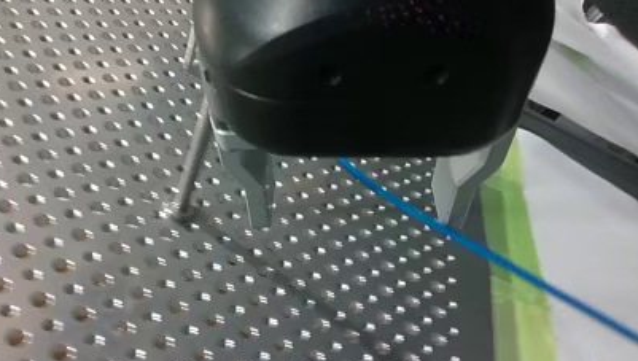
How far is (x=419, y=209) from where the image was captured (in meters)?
0.379

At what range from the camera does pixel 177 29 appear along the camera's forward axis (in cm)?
39.8

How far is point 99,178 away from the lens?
28.5 centimetres

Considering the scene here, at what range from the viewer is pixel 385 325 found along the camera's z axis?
301 mm

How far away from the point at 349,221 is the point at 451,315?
0.307 feet

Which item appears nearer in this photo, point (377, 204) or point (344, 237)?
point (344, 237)

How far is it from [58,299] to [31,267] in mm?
22

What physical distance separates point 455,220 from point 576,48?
73.6cm

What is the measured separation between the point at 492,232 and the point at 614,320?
0.395 ft

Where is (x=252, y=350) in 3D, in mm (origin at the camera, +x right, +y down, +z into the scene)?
(-36, 92, 258)

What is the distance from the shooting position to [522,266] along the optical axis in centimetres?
38.7

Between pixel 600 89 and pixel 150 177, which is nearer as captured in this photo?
pixel 150 177

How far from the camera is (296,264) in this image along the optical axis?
0.303 m

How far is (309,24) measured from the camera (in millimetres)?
72

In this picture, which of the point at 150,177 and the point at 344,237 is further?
the point at 344,237

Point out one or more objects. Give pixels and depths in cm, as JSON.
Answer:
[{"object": "upright post", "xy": [193, 174], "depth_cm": 26.6}]

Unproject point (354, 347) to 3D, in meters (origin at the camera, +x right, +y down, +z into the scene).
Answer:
(0.021, 0.099, 0.283)

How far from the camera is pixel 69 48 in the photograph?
33.9cm
